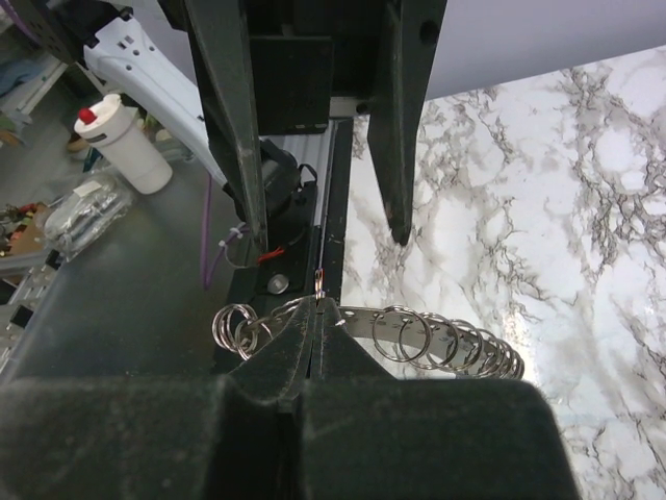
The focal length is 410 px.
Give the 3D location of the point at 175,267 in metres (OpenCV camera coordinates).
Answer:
(-0.249, 0.023, 0.634)

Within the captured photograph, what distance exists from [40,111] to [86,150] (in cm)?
34.2

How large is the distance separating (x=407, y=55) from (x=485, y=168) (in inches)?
17.35

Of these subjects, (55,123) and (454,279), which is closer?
(454,279)

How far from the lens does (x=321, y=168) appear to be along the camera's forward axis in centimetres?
67.1

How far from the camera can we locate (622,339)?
0.377m

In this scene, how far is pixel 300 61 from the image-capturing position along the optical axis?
0.589ft

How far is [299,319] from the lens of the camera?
11.7cm

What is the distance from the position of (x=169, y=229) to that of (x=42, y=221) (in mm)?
263

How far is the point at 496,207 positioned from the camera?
51.0 cm

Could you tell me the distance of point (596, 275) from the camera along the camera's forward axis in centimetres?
41.9

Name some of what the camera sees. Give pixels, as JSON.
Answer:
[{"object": "keyring", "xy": [437, 338]}]

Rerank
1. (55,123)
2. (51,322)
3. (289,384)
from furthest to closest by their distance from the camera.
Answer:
(55,123), (51,322), (289,384)

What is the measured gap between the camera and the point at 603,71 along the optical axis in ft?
1.938

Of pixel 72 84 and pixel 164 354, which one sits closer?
pixel 164 354

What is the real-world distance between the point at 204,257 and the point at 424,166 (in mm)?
356

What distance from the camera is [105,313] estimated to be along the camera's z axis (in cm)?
62.3

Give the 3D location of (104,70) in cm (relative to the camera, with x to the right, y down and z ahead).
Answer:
(-24.4, -19.2, 42.6)
